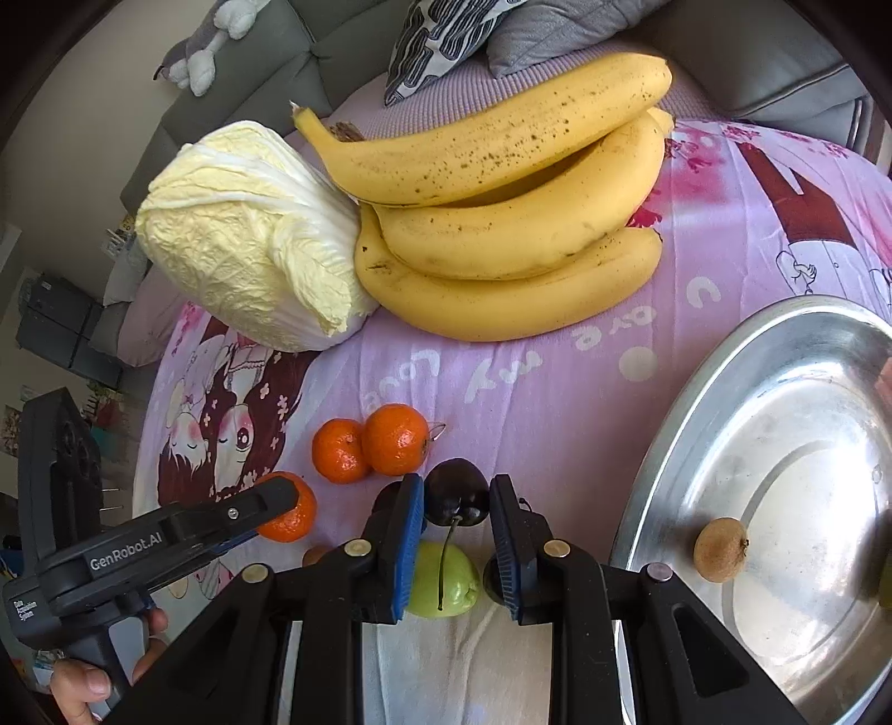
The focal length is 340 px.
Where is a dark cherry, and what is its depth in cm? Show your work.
Position in the image: (456, 499)
Edge pixels: (456, 458), (457, 526)
Span in pixels = sqrt((457 - 456)^2 + (526 - 458)^2) = 68 px
Actual span ≈ 2.7 cm
Distance = focal length * actual span / span in pixels = 340 * 2.7 / 68 = 13.5 cm
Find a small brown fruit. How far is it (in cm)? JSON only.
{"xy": [720, 549], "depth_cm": 9.0}
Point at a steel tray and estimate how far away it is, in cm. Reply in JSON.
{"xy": [725, 419], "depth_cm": 11.3}
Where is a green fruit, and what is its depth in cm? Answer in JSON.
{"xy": [451, 585], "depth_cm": 13.1}
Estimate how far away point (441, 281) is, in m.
0.170
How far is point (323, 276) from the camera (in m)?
0.134
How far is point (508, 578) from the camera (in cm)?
7.7
